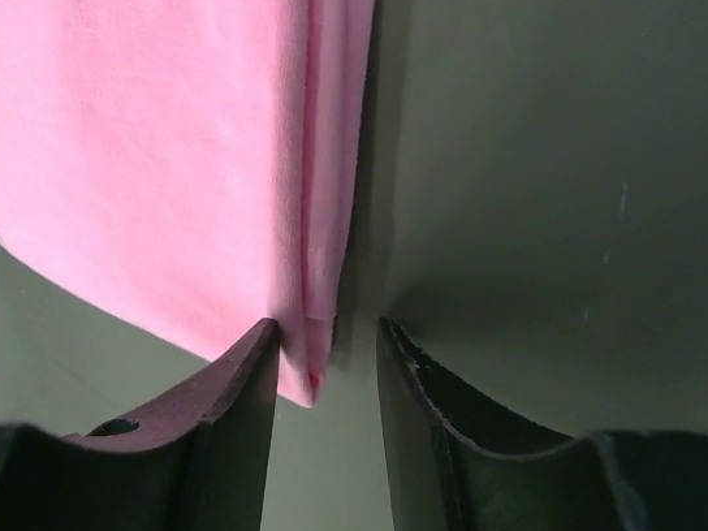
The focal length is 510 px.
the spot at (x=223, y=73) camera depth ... 12.4 cm
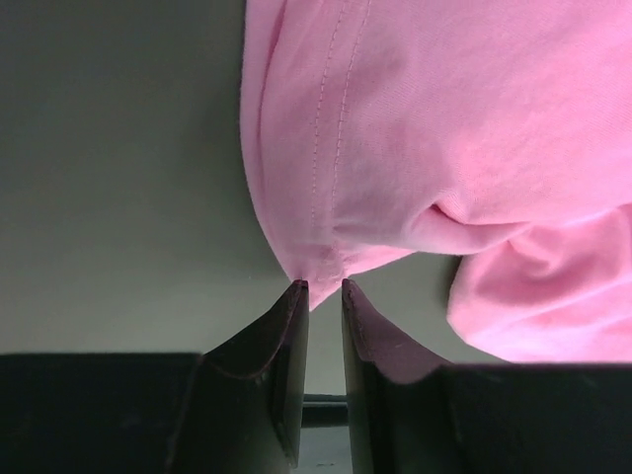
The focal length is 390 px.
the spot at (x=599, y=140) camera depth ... 12.3 cm
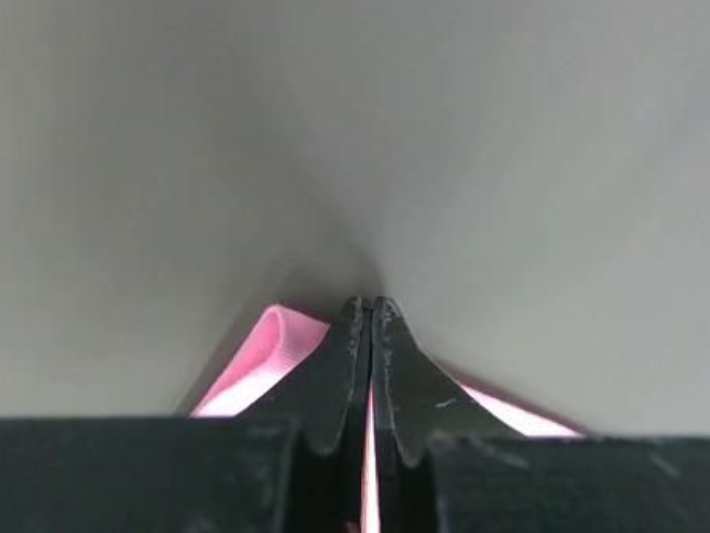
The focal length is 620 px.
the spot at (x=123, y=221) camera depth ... 13.3 cm
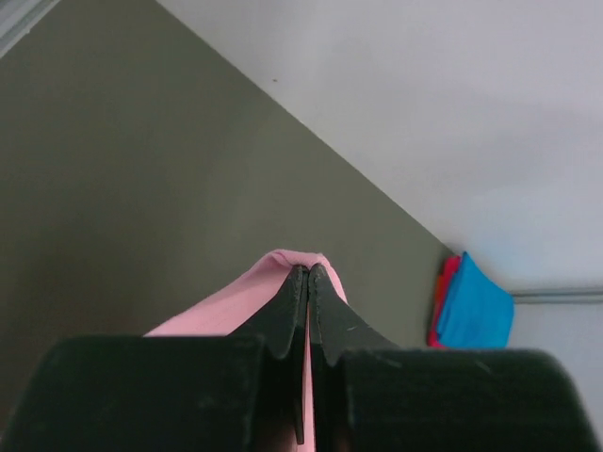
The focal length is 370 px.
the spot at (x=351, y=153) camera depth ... 72.7 cm
